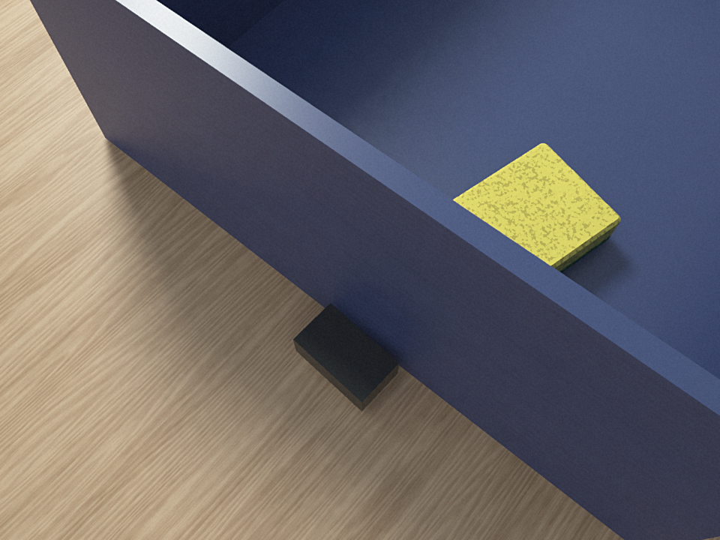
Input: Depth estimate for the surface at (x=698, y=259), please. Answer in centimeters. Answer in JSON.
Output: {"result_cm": 42}
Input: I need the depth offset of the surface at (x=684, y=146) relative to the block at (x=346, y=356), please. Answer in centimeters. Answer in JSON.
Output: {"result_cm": 8}
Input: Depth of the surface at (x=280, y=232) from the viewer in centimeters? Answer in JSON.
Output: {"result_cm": 36}
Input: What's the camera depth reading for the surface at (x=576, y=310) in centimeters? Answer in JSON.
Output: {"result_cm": 22}
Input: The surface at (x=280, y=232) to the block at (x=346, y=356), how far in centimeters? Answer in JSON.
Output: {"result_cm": 8}
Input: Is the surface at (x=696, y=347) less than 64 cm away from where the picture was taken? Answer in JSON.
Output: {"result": true}
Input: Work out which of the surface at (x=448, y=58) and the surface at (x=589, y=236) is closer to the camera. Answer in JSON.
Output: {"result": "surface at (x=589, y=236)"}
